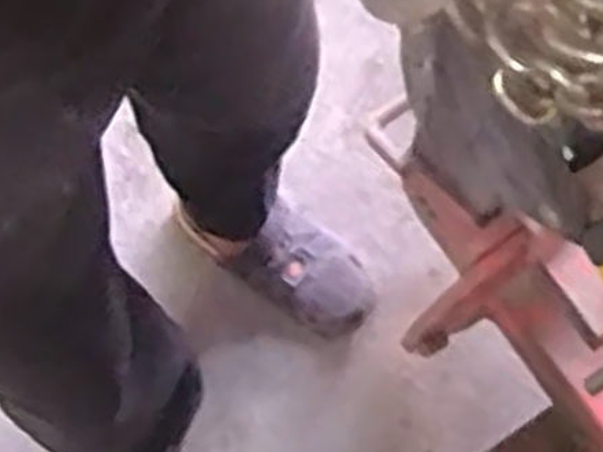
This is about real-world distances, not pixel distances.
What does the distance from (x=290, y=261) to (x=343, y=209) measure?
0.381 feet

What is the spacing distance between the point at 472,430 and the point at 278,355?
9.64 inches

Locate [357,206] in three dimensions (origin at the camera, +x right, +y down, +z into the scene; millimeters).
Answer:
(67, -23, 1319)

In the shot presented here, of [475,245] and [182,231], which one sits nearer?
[475,245]

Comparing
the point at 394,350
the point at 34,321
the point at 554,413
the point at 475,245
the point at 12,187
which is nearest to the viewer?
the point at 12,187

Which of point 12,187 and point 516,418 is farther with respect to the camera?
point 516,418

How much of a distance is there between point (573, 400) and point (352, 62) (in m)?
0.532

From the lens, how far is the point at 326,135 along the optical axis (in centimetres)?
134.1

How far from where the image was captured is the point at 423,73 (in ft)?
2.704

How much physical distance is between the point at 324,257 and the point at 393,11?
76.0 cm

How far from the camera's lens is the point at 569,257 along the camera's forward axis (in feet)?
3.053

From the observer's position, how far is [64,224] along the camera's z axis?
651mm

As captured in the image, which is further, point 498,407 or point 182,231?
point 182,231

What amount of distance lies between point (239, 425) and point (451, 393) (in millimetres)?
246

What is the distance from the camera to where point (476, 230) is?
0.996 m

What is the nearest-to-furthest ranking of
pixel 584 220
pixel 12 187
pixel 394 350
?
pixel 12 187 < pixel 584 220 < pixel 394 350

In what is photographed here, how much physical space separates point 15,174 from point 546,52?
0.289m

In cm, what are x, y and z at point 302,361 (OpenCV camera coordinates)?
(0.2, 15.9, 128.9)

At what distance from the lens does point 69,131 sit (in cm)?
60.7

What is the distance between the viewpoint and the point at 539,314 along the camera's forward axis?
41.05 inches

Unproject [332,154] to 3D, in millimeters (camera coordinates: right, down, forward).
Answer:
(38, -86, 1335)

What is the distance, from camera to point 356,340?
4.147 ft

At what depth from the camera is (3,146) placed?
22.49 inches
